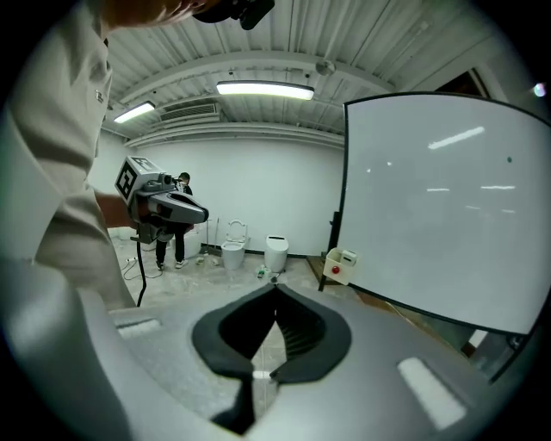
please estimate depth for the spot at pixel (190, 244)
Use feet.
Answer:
7.2 feet
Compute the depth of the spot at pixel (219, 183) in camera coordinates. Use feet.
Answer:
8.5 feet
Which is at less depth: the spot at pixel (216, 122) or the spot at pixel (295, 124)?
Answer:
the spot at pixel (216, 122)
